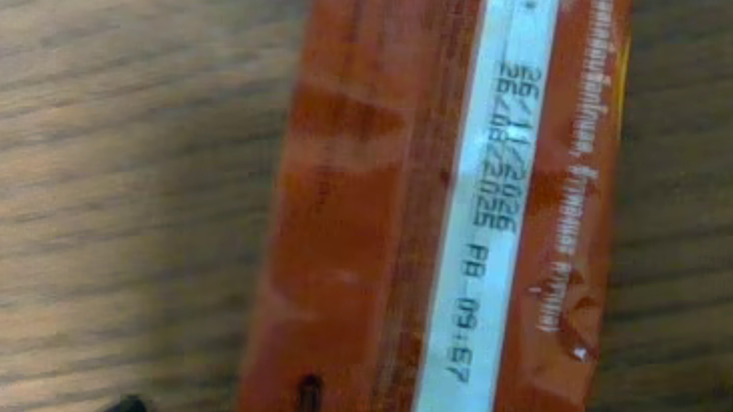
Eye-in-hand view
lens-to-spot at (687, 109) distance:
10 centimeters
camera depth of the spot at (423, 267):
8 centimeters
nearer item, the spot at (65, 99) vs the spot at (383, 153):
the spot at (383, 153)
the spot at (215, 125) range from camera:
11 centimeters
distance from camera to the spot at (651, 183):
10 centimeters
